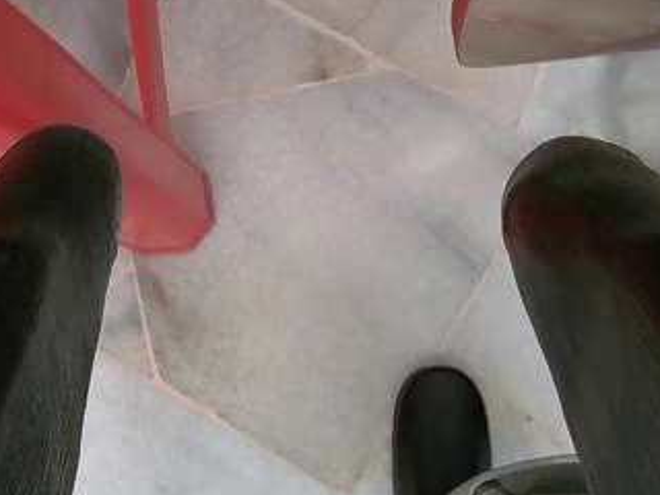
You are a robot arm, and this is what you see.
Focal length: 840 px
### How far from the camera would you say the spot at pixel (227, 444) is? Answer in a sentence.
The estimated depth of the spot at pixel (227, 444) from the camera is 654 millimetres.

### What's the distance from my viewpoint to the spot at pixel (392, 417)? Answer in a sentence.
From where the picture was taken, the spot at pixel (392, 417) is about 651 millimetres away.

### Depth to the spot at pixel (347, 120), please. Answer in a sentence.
The distance between the lens and the spot at pixel (347, 120) is 667 millimetres.

